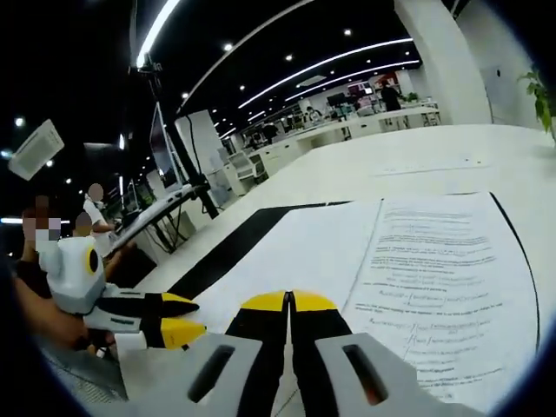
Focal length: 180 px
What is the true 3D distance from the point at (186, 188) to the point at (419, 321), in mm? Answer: 479mm
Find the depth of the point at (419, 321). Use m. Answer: 0.086m
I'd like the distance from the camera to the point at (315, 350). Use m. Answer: 0.051m
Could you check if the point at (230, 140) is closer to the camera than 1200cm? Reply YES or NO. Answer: YES
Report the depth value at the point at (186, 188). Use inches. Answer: 15.7in
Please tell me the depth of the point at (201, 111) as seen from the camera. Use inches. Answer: 164.0in
